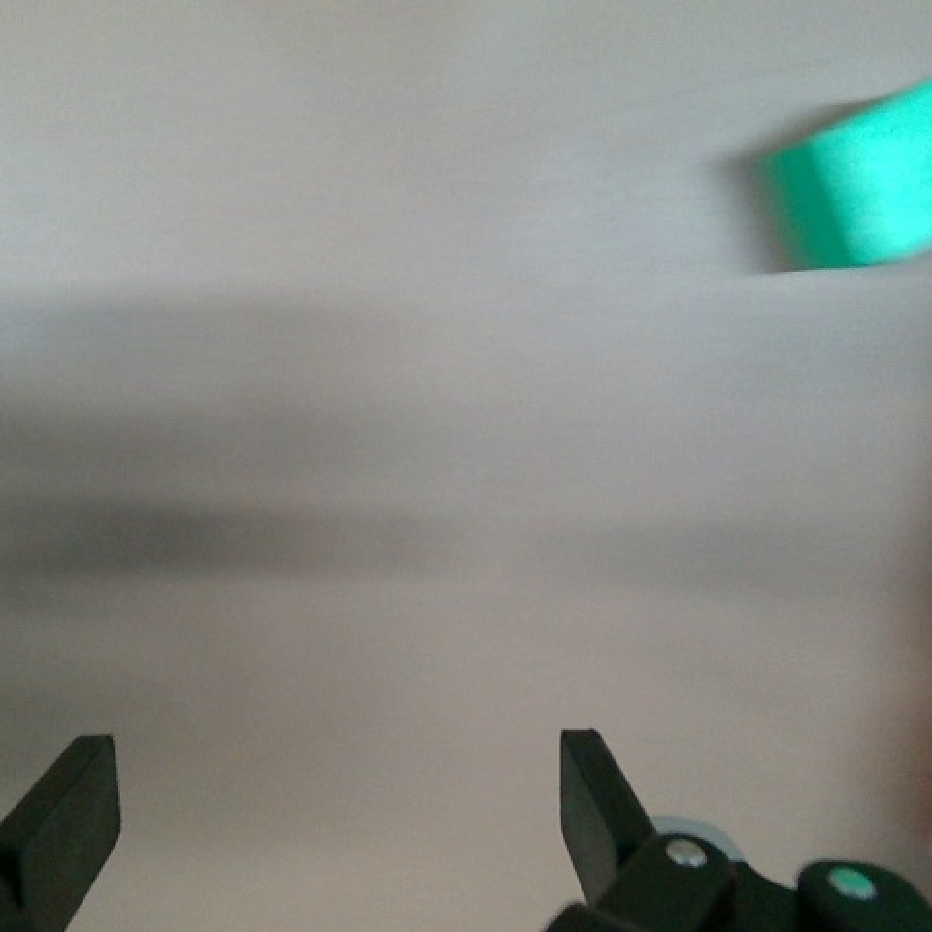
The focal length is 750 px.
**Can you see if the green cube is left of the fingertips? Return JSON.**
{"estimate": false}

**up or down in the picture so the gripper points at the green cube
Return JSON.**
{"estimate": "up"}

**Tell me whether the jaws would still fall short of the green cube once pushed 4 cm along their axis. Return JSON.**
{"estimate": true}

